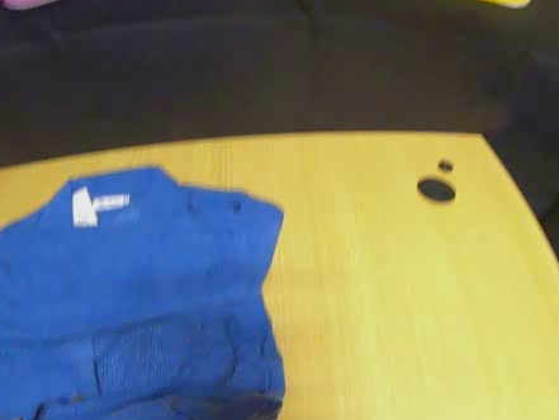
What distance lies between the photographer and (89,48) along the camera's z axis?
0.478 metres

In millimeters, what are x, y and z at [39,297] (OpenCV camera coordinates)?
(-280, 110, 408)

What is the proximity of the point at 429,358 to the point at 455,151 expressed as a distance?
1.321ft

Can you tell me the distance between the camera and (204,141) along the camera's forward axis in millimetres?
647

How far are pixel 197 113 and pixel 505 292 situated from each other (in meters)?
0.506

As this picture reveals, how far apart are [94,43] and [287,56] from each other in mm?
261

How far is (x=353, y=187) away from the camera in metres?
0.554

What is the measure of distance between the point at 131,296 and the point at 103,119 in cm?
34.2

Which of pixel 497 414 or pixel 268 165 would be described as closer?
pixel 497 414

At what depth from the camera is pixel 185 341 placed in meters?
0.363

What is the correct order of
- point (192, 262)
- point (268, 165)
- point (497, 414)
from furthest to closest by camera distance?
point (268, 165) → point (192, 262) → point (497, 414)

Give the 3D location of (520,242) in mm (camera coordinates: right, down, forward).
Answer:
(322, 34, 474)

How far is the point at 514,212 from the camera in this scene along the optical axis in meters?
0.516

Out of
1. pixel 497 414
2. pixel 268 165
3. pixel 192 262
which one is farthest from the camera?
pixel 268 165

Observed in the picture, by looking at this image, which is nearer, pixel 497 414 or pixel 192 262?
pixel 497 414

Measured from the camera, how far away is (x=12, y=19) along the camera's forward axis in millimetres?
409

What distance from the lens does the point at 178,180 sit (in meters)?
0.577

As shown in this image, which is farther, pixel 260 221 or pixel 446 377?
pixel 260 221

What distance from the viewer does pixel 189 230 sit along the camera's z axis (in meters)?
0.487

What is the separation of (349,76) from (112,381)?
538 mm

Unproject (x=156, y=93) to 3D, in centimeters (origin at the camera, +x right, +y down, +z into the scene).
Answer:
(-17.2, -20.0, 56.1)

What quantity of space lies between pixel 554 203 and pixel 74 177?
978 mm

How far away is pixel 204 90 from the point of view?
569 mm
